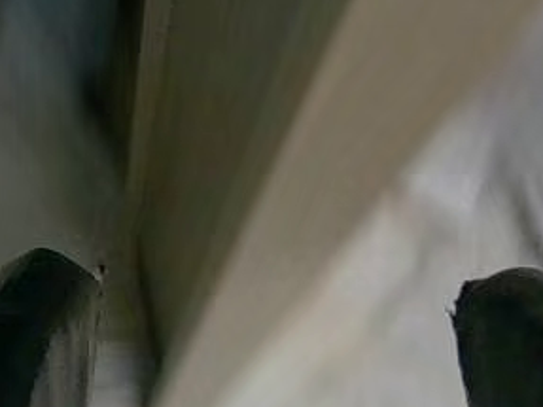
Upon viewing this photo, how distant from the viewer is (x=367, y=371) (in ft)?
2.343

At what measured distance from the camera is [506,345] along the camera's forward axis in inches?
3.50

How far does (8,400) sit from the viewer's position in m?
0.064

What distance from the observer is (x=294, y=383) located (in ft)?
2.267

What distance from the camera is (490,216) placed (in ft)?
2.741

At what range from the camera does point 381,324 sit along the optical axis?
29.04 inches

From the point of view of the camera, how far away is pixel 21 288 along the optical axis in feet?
0.272

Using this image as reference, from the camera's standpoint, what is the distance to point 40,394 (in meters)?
0.068

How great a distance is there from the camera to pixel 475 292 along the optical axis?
10.0cm
